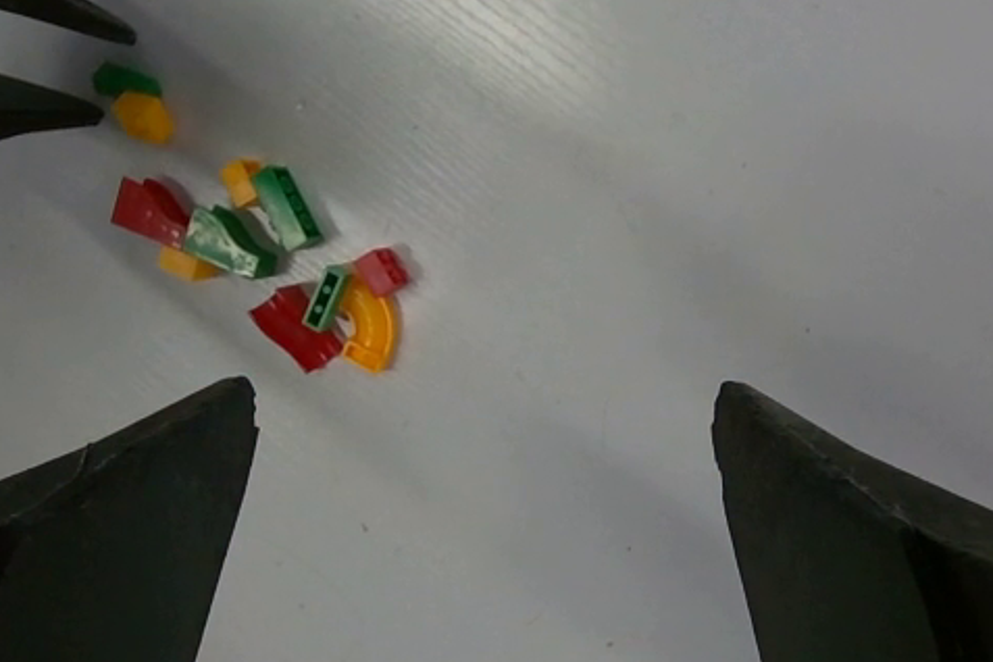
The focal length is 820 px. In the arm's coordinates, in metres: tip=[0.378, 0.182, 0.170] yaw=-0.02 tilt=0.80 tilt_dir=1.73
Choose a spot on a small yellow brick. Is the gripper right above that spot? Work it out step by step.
Small yellow brick: at (144, 115)
Spot straight below the gripper: (577, 309)
Error right in the image: about -0.166 m
Error up in the image: about 0.074 m
Image right, in the arm's axes = (cos(yaw), sin(yaw)) = (cos(-0.02), sin(-0.02)) = (1.000, -0.020)
Image up, in the arm's axes = (-sin(yaw), cos(yaw)) = (0.020, 1.000)
Move = error right * image right + error up * image up = -0.166 * (1.000, -0.020) + 0.074 * (0.020, 1.000) = (-0.165, 0.077) m
Goal = tip + move = (0.378, 0.182) + (-0.165, 0.077) = (0.213, 0.259) m
Distance to move = sqrt((-0.165)^2 + 0.077^2) = 0.182 m
Lined up (within 0.02 m)? 0.182 >= 0.02, so no
